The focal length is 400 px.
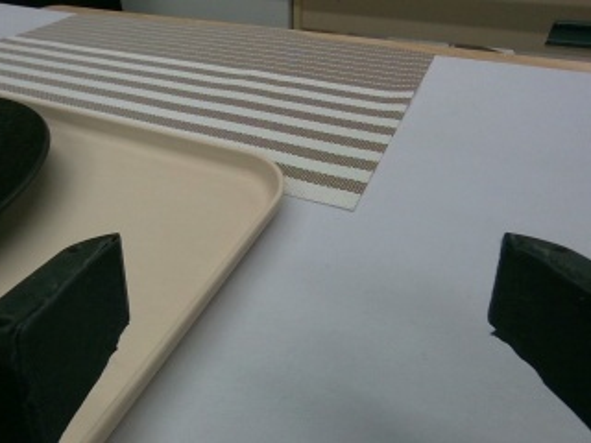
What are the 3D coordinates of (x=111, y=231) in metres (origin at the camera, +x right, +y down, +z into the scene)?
(-0.090, 0.005, 0.191)

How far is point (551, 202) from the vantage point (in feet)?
0.708

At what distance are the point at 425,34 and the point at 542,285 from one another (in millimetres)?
1434

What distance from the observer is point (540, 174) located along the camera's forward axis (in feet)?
0.769

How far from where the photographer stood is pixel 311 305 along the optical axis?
163mm

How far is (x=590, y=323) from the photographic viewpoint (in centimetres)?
7.3

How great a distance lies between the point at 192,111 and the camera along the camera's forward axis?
28.9cm

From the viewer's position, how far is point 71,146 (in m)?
0.250

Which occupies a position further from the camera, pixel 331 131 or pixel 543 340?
pixel 331 131

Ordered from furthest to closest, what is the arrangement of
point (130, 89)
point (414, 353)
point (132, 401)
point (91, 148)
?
point (130, 89)
point (91, 148)
point (414, 353)
point (132, 401)

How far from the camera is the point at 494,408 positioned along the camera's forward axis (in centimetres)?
13.4

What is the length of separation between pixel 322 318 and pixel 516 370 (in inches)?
2.75

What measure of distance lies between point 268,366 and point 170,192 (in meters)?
0.113

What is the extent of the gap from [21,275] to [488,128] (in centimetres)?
28.3

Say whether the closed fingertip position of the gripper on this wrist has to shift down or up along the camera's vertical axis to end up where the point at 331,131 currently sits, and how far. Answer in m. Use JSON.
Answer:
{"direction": "up", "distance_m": 0.066}

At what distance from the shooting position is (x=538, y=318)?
84 mm

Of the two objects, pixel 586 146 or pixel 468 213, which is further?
pixel 586 146

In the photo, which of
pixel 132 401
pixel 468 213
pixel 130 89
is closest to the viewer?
pixel 132 401

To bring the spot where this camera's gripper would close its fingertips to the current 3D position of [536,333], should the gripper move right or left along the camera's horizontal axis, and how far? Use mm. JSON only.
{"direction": "right", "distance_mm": 47}

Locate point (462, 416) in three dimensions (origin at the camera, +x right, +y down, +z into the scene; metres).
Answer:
(0.054, 0.063, 0.132)

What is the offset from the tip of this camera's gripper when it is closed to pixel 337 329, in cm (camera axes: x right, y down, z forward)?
(1.3, 3.5, 4.3)

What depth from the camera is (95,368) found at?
0.072 metres

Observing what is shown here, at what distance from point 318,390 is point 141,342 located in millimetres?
68

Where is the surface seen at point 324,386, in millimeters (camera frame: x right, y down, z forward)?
(10, 57, 138)

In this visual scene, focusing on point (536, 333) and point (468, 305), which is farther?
point (468, 305)

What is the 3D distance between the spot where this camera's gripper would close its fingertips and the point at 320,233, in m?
0.084

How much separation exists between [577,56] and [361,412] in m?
1.435
